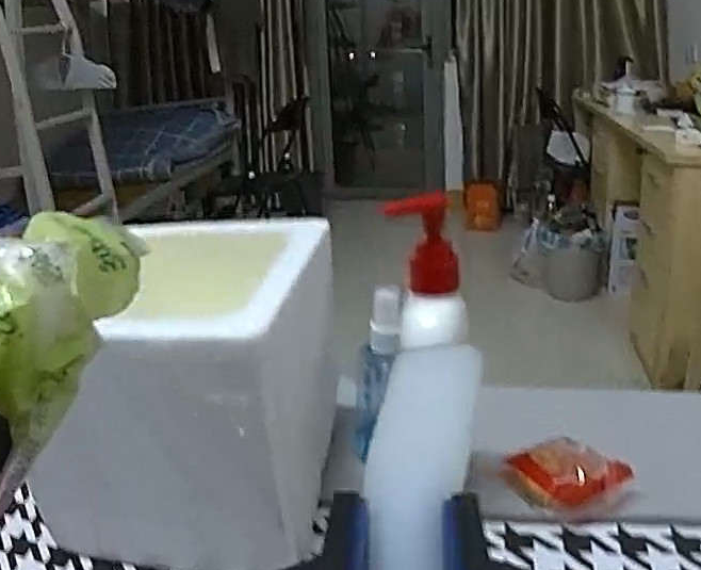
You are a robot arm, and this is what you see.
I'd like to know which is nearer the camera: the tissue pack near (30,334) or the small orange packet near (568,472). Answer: Of the small orange packet near (568,472) and the tissue pack near (30,334), the one nearer the lens is the tissue pack.
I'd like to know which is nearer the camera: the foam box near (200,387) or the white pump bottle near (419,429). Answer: Of the white pump bottle near (419,429) and the foam box near (200,387), the one nearer the lens is the white pump bottle.
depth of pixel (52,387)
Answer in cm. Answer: The estimated depth of pixel (52,387) from the camera is 15.1 cm.
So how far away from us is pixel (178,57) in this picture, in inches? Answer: Pixel (178,57) sits 149.9 in from the camera.
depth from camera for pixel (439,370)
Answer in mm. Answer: From the viewpoint of this photo, pixel (439,370) is 149 mm away.
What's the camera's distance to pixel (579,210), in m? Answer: Looking through the camera, pixel (579,210) is about 2.601 m away.
